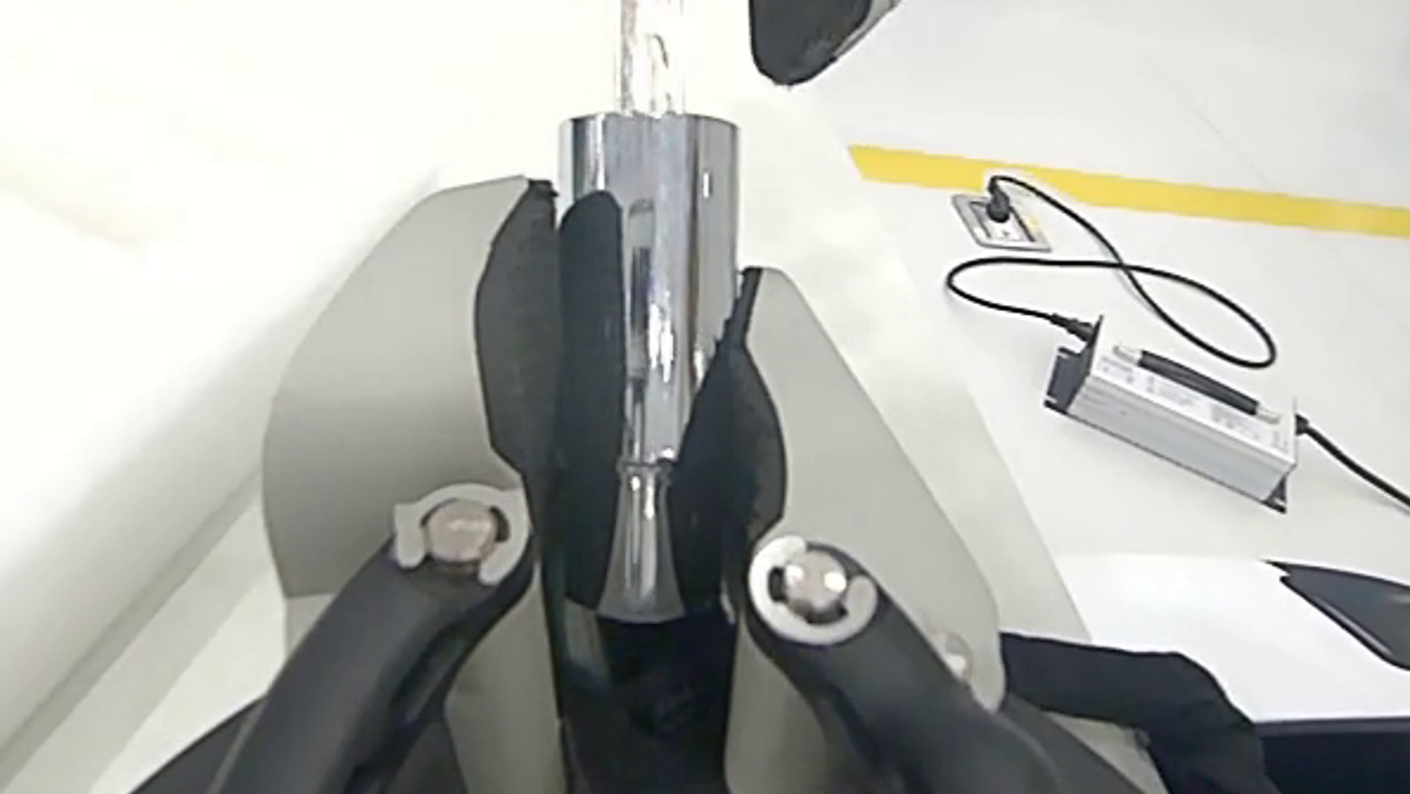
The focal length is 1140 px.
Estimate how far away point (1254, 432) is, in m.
1.289
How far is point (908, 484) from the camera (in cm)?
10.1
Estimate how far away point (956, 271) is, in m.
1.563
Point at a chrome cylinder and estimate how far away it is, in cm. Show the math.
Location: (671, 174)
Edges: (642, 620), (651, 117)
Span in pixels = √((651 - 642)² + (620 - 117)²) = 503 px
Physical span ≈ 5.2 cm
Depth = focal length × physical span / span in pixels = 1140 × 5.2 / 503 = 11.8 cm
